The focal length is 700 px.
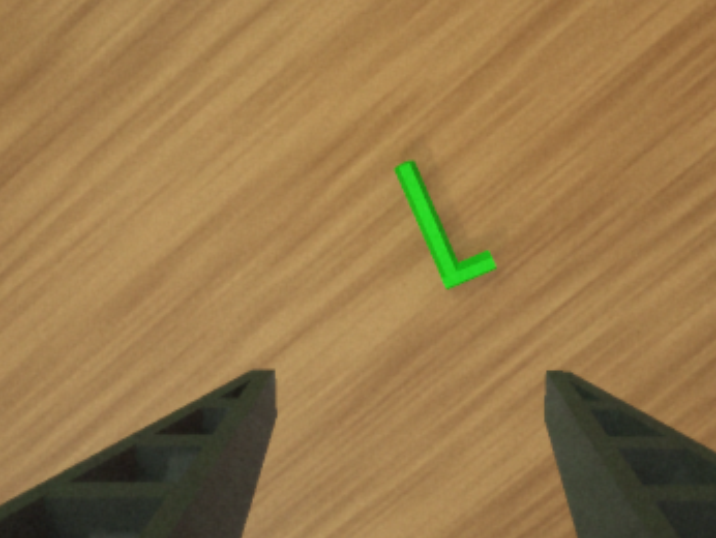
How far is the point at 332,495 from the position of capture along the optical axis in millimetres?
280

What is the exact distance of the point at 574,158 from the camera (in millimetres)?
241

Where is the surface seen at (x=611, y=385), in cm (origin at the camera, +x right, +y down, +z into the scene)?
(9.6, 4.4, 26.6)

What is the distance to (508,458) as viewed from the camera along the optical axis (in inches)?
10.81

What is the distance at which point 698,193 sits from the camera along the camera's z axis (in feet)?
0.801

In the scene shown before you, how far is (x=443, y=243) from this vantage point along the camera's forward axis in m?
0.244

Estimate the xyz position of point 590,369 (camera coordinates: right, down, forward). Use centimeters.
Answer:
(8.8, 3.7, 26.4)

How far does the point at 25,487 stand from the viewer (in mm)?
280

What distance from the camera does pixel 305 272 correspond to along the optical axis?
255 millimetres

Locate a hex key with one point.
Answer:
(437, 232)

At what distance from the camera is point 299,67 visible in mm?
235
